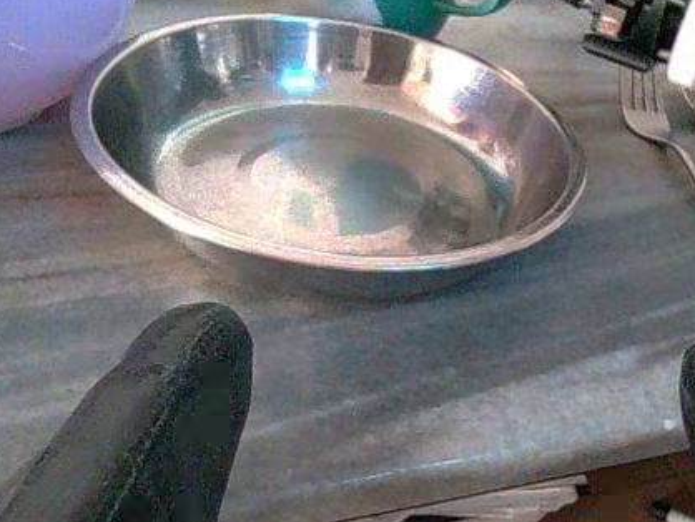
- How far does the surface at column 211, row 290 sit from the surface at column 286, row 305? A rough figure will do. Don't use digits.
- Two centimetres
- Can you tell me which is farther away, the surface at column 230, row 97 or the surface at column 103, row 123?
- The surface at column 230, row 97
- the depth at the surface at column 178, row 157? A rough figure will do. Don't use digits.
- Twenty-three centimetres
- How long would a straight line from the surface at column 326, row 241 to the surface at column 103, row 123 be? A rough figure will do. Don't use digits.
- Seven centimetres
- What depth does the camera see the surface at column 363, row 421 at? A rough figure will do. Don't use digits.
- Seventeen centimetres
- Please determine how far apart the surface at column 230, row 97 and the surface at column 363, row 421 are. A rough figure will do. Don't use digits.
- Fourteen centimetres
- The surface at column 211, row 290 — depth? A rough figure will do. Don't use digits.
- Nineteen centimetres
